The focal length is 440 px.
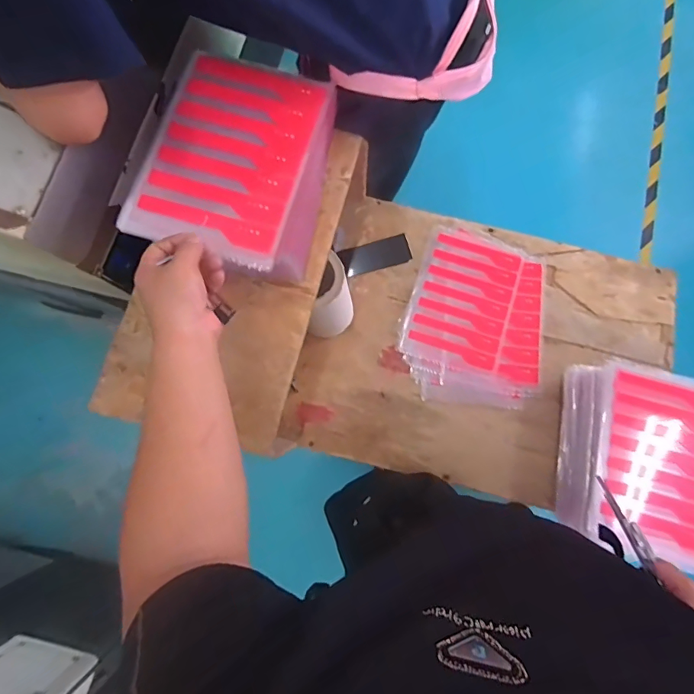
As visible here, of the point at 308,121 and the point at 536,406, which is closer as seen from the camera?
the point at 308,121

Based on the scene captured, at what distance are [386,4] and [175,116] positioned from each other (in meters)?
0.28

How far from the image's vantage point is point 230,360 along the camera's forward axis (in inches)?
24.33

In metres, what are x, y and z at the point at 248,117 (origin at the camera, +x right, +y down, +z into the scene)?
(-0.121, -0.286, 0.532)

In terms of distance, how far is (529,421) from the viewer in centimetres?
78.3

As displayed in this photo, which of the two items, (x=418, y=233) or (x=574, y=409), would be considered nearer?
(x=574, y=409)

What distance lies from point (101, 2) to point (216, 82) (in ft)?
0.59

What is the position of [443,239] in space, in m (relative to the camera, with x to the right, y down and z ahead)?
(0.189, -0.209, 0.827)

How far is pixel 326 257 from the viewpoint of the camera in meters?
0.63

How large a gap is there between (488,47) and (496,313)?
0.43 m

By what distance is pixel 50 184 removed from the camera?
0.49 metres

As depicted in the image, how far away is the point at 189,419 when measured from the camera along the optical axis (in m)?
0.39

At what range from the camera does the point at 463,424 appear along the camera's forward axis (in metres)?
0.79

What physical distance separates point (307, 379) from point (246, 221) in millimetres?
354

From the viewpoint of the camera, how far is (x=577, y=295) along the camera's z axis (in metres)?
0.82

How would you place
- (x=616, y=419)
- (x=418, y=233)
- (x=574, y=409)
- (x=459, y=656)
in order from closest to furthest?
(x=459, y=656) < (x=616, y=419) < (x=574, y=409) < (x=418, y=233)

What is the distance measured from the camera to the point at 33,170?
0.48 metres

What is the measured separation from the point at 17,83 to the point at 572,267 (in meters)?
0.85

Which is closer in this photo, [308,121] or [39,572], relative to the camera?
[308,121]

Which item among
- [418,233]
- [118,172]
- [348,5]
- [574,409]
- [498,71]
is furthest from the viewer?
[498,71]

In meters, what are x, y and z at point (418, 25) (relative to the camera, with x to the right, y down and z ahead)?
(0.086, -0.381, 0.486)

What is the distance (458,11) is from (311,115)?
0.759 ft

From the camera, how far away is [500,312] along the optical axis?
80.0cm
